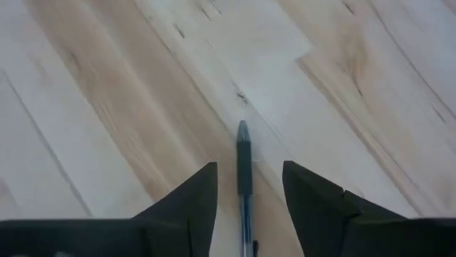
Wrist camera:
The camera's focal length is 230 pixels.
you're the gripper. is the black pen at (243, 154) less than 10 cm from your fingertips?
yes

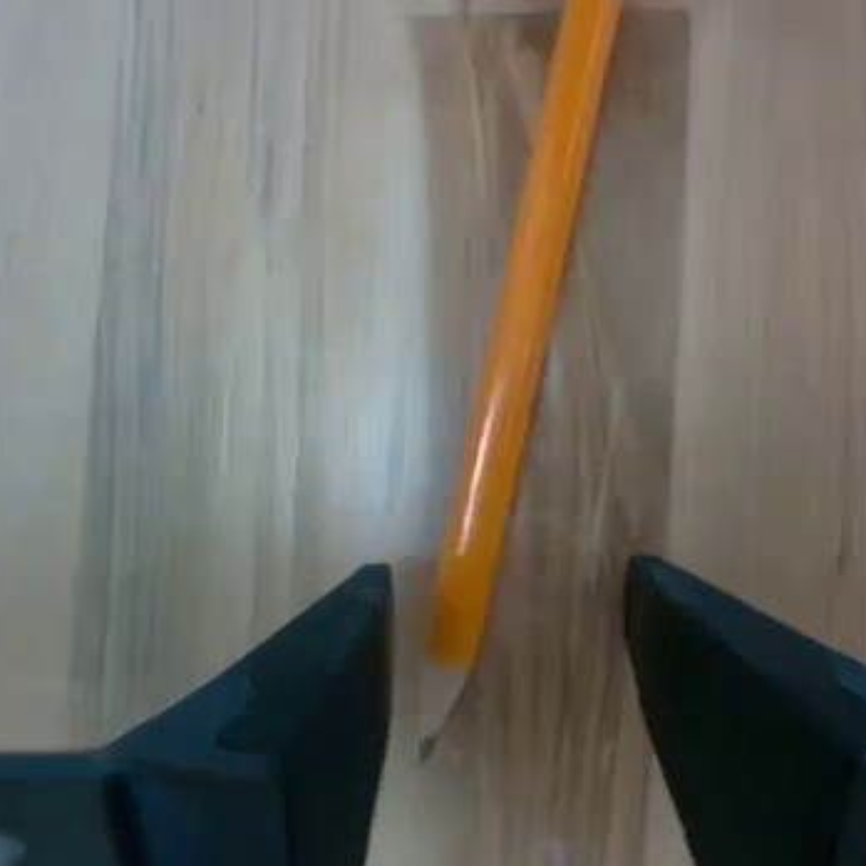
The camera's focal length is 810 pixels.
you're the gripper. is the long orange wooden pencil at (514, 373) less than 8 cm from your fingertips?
yes

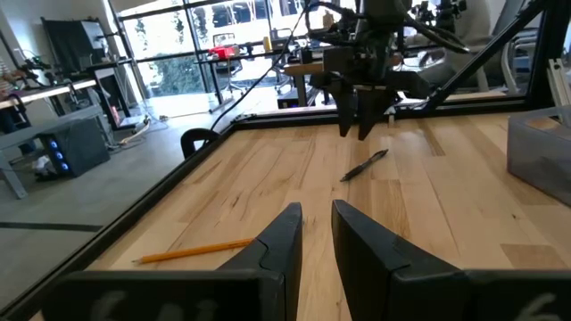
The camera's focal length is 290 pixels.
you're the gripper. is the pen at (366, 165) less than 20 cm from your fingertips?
no

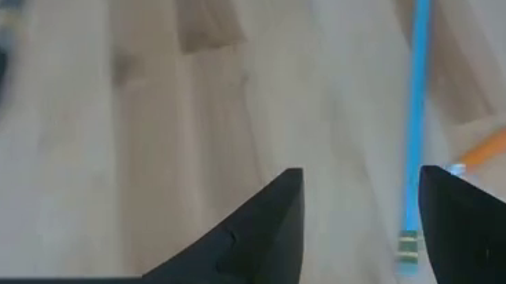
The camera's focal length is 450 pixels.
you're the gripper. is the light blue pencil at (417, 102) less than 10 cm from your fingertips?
no

